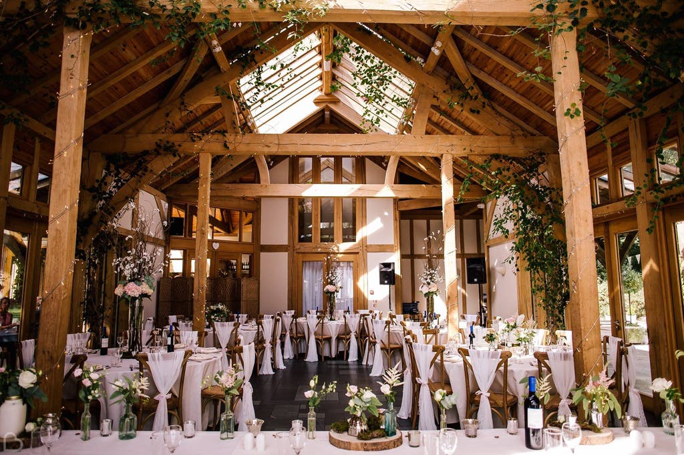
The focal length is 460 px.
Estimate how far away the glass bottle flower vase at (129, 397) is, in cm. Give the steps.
Opposite edges: (127, 376), (124, 440)
Real size ≈ 36.9 cm
Size in the image = √((127 - 124)² + (440 - 376)²) = 64 px
Depth = focal length · real size / size in the image = 460 · 36.9 / 64 = 265.2 cm
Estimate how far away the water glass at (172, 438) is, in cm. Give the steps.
Opposite edges: (171, 425), (173, 453)
Real size ≈ 13.7 cm
Size in the image = √((173 - 171)² + (453 - 425)²) = 28 px
Depth = focal length · real size / size in the image = 460 · 13.7 / 28 = 225.1 cm
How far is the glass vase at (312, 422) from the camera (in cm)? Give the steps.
Opposite edges: (311, 406), (311, 439)
Real size ≈ 18.1 cm
Size in the image = 439 - 406 = 33 px
Depth = focal length · real size / size in the image = 460 · 18.1 / 33 = 252.3 cm
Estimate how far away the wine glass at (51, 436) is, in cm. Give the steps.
Opposite edges: (51, 413), (48, 454)
Real size ≈ 20.6 cm
Size in the image = √((51 - 48)² + (454 - 413)²) = 41 px
Depth = focal length · real size / size in the image = 460 · 20.6 / 41 = 231.1 cm
